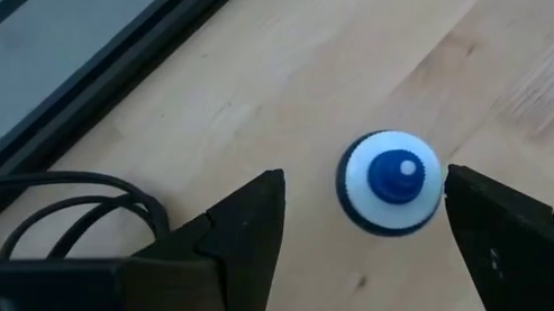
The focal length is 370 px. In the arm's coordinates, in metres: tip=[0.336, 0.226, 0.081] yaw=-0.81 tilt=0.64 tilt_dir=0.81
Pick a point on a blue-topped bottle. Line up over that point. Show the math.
Blue-topped bottle: at (390, 182)
Where the gripper would land: (362, 176)
Gap right in the picture ≈ 0.006 m
Gap up in the picture ≈ -0.003 m
Picture right, in the arm's axes = (cos(yaw), sin(yaw)) = (cos(-0.81), sin(-0.81)) = (0.689, -0.724)
Picture up, in the arm's axes = (-sin(yaw), cos(yaw)) = (0.724, 0.689)
Move = gap right × picture right + gap up × picture up = 0.006 × (0.689, -0.724) + (-0.003) × (0.724, 0.689) = (0.002, -0.006) m
Goal = tip + move = (0.336, 0.226) + (0.002, -0.006) = (0.338, 0.220) m
Distance to move = √(0.002² + (-0.006)²) = 0.006 m
Lined up to begin with (within 0.02 m)? 0.006 < 0.02, so yes
